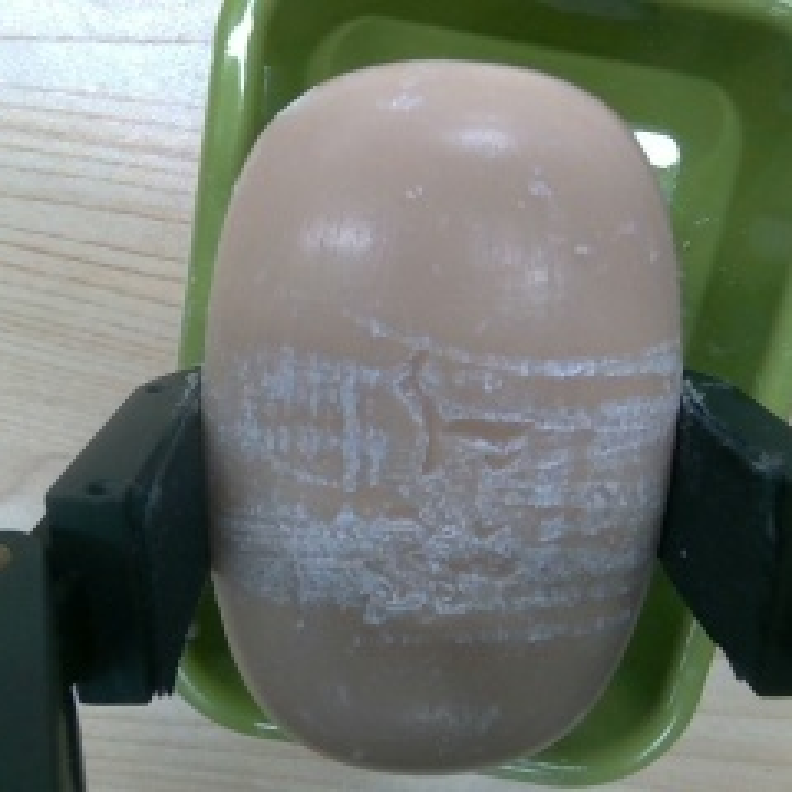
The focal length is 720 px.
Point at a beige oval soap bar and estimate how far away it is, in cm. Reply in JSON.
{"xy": [443, 338], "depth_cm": 6.8}
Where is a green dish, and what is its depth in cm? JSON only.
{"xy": [737, 77], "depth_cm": 11.5}
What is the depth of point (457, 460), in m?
0.071
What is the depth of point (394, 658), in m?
0.077
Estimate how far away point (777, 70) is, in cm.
10.7
